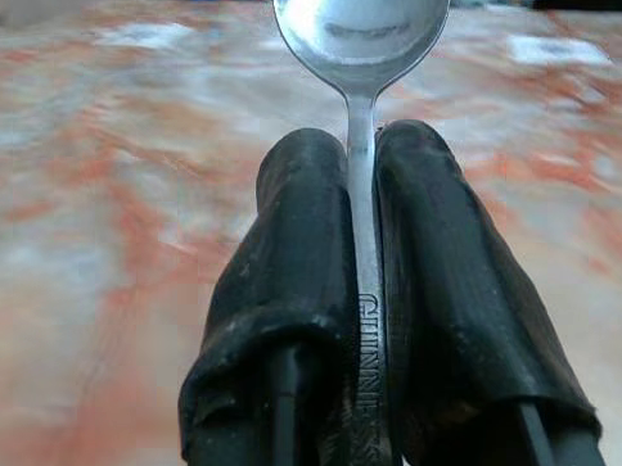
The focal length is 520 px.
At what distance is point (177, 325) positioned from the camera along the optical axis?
249mm

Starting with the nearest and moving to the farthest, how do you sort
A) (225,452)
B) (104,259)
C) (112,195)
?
1. (225,452)
2. (104,259)
3. (112,195)

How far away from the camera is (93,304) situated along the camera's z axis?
26.5 centimetres

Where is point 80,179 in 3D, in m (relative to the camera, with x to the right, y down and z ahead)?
(-0.164, -0.039, 0.373)

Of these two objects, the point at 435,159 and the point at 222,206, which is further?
the point at 222,206

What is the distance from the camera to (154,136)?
0.43 meters

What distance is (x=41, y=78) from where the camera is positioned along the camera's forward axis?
0.56 meters

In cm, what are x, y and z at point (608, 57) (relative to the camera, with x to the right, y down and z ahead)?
(34.5, -20.4, 56.9)

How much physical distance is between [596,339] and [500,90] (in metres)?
0.32

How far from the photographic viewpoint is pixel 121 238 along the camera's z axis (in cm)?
31.2

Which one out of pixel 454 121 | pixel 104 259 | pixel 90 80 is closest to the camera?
pixel 104 259

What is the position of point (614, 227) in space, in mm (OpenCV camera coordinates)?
(183, -3, 300)

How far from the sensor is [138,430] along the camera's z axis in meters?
0.20

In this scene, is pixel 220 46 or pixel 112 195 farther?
pixel 220 46

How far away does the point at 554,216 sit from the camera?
1.023ft

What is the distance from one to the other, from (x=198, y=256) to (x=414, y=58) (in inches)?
8.14

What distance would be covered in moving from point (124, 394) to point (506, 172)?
0.28m

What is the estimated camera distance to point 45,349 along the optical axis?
9.51 inches

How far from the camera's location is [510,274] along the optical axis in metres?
0.07

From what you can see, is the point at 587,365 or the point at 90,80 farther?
the point at 90,80

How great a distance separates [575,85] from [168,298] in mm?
446

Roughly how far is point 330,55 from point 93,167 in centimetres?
32.0

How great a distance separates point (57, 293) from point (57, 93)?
330 millimetres
